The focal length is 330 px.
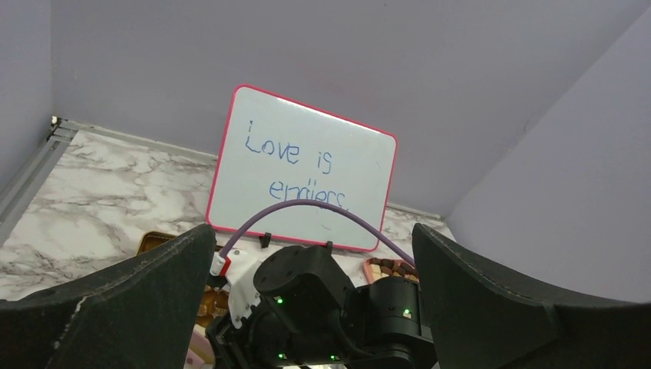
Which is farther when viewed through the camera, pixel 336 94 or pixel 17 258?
pixel 336 94

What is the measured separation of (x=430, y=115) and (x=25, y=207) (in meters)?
0.891

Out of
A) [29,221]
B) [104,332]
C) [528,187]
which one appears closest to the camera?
[104,332]

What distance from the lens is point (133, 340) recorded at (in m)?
0.085

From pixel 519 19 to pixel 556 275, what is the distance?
647 mm

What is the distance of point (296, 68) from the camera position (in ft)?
2.459

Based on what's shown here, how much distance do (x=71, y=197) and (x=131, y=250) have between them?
0.152 metres

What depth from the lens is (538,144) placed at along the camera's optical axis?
0.982 meters

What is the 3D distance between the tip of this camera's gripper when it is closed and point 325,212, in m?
0.620

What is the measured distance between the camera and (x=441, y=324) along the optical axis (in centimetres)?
11.2

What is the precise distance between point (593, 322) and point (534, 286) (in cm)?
3.4

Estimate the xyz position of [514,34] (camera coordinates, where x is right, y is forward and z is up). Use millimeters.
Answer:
(451, 797, 371)

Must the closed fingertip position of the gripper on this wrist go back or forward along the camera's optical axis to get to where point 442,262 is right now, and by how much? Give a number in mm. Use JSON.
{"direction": "back", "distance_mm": 39}

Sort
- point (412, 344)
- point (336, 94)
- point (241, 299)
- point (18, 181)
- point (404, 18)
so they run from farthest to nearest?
point (336, 94) > point (404, 18) > point (18, 181) > point (241, 299) > point (412, 344)

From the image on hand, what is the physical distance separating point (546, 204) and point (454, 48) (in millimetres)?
508

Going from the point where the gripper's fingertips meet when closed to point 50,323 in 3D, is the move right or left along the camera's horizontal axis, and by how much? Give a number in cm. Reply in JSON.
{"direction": "left", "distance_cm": 4.3}

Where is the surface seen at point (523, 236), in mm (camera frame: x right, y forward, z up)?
(569, 965, -140)

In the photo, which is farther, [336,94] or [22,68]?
[336,94]

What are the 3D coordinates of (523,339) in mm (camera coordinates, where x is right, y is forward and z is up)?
(39, 66, -30)

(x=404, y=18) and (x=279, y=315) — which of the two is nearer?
(x=279, y=315)

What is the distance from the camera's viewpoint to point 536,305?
0.203 ft

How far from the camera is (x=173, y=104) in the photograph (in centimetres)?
75.1

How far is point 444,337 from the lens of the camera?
11.0 cm

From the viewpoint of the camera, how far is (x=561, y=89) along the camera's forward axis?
94.0 centimetres

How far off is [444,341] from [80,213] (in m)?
0.661

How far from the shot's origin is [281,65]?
739 mm

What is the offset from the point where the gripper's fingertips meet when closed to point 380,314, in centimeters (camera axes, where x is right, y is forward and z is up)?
(5.4, 14.9, -9.4)
